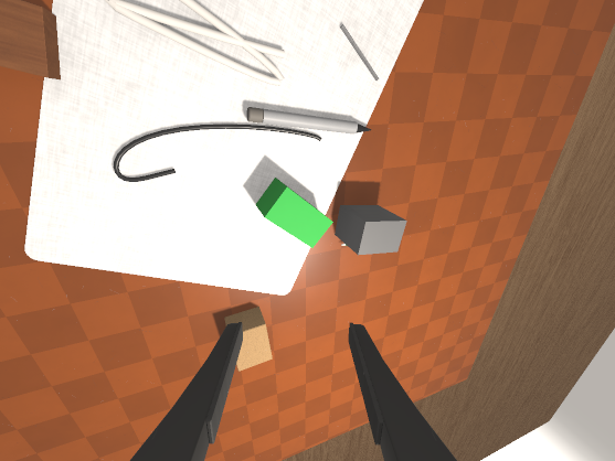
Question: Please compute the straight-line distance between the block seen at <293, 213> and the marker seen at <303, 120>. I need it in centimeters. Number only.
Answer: 9.6

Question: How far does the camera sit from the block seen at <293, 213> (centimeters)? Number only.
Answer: 29.6

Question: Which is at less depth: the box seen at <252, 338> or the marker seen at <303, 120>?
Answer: marker

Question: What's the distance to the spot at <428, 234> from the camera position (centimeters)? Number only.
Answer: 45.8

